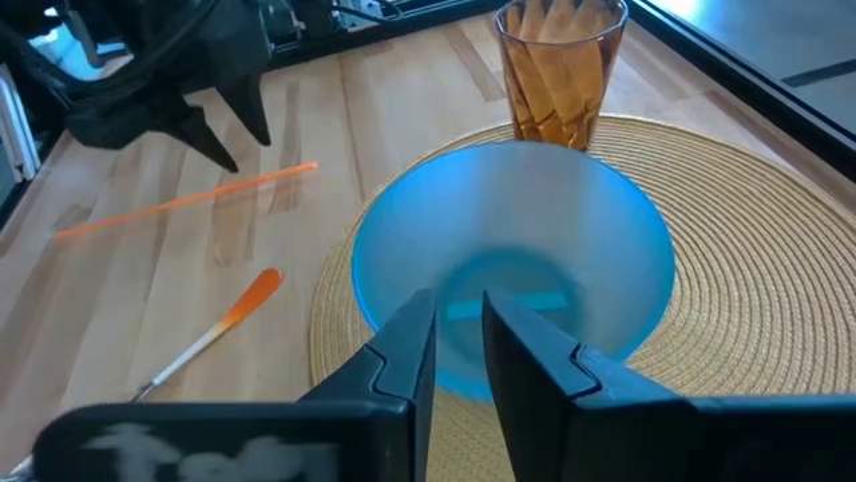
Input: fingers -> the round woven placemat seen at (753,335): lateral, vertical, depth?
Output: right 18.0 centimetres, down 8.5 centimetres and forward 12.0 centimetres
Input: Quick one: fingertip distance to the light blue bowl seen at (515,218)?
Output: ~21.4 centimetres
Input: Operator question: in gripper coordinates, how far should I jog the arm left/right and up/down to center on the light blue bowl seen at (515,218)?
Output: right 5.3 centimetres and down 4.1 centimetres
